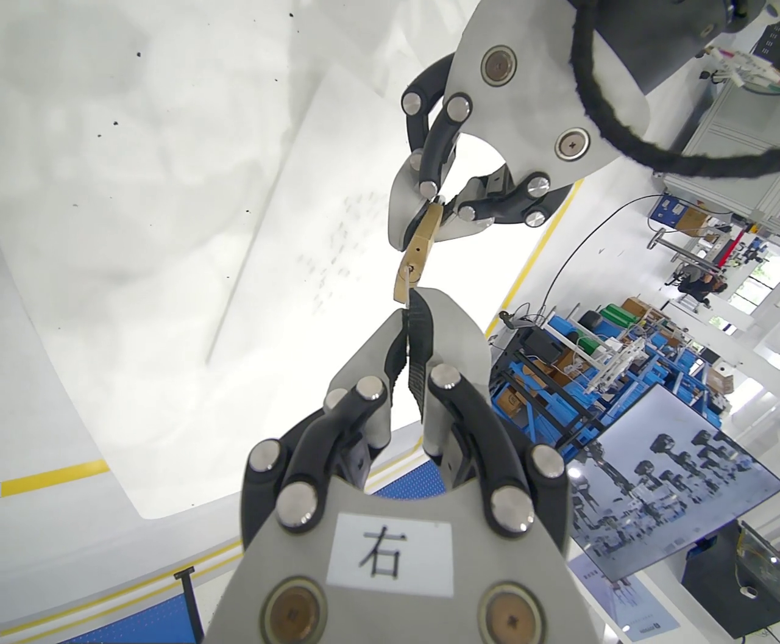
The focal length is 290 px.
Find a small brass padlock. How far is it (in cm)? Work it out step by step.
Position in the image: (420, 241)
Edge pixels: (398, 302), (436, 200)
Size in pixels = √((436 − 398)² + (302 − 200)²) = 109 px
Real size ≈ 5.5 cm
Depth = focal length × real size ÷ size in pixels = 290 × 5.5 ÷ 109 = 14.6 cm
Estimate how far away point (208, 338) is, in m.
0.272
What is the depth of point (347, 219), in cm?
27.1
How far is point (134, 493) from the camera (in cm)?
35.2
